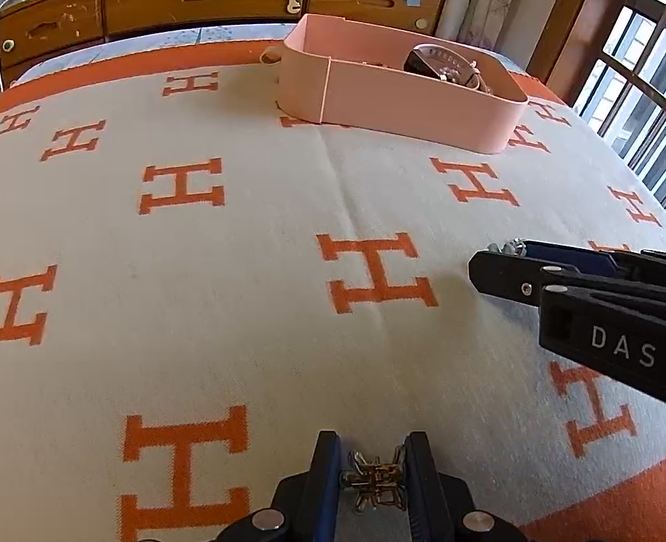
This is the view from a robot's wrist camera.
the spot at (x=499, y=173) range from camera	10.0 inches
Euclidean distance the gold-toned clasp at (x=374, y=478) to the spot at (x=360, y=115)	8.8 inches
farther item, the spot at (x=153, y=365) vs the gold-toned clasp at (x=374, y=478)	the spot at (x=153, y=365)
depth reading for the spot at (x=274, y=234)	7.3 inches
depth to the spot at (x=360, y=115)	10.1 inches
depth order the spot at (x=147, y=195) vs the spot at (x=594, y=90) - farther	the spot at (x=594, y=90)
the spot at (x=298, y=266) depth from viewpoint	6.9 inches
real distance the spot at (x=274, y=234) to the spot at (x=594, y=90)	38.0 inches
